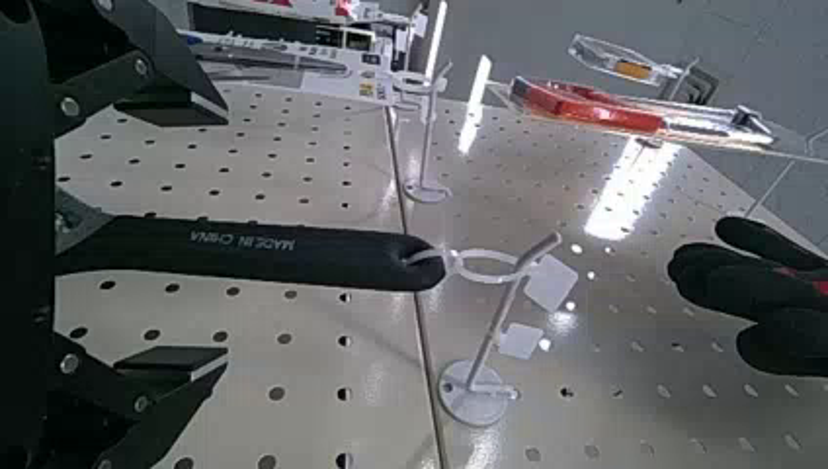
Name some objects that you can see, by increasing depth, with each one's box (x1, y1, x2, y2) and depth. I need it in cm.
1. black handled tool: [57, 190, 445, 291]; 11.1 cm
2. white pegboard hook: [439, 233, 562, 426]; 20.0 cm
3. red utility knife: [512, 76, 666, 133]; 28.6 cm
4. white pegboard hook: [402, 61, 453, 203]; 33.0 cm

